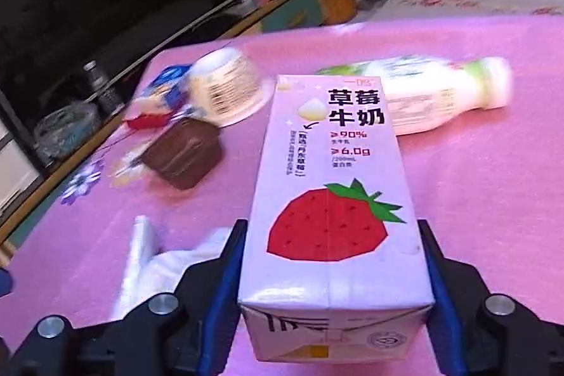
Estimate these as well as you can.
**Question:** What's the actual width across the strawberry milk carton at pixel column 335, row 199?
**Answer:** ~0.047 m

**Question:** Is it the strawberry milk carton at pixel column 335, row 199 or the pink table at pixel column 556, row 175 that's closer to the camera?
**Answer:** the strawberry milk carton

